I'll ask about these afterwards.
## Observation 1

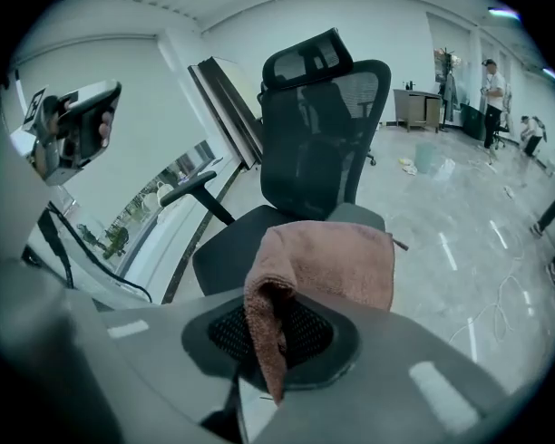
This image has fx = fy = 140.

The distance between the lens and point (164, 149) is 1.14 m.
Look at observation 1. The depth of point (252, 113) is 1.62 m.
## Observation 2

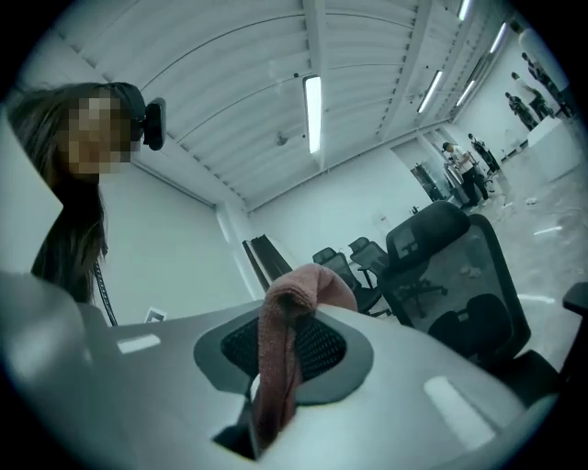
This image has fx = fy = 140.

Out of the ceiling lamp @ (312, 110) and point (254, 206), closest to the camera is the ceiling lamp @ (312, 110).
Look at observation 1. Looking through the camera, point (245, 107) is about 1.56 m away.
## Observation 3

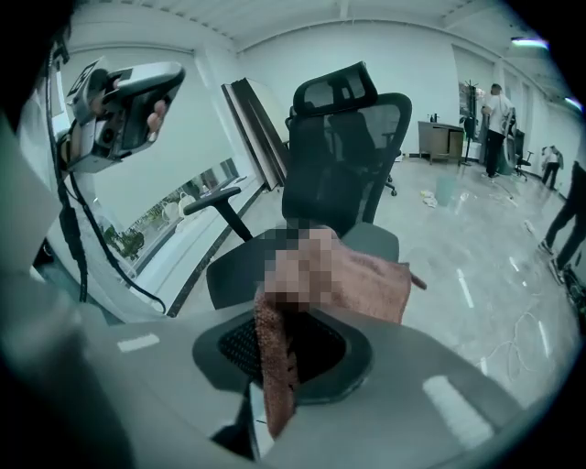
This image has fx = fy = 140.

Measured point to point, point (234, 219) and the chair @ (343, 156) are 0.51 m apart.
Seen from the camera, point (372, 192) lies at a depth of 0.38 m.
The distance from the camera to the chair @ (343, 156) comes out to 0.43 m.
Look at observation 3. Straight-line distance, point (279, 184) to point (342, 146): 2.09 m.
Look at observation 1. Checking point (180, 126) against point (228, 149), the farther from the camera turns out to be point (228, 149).
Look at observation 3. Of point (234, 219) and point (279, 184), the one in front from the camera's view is point (234, 219).
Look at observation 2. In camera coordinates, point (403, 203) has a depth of 2.70 m.
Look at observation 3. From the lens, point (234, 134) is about 1.77 m away.
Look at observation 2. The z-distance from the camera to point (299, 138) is 2.16 m.
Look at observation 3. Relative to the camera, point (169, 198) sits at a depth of 1.42 m.
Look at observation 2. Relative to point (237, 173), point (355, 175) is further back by 0.79 m.
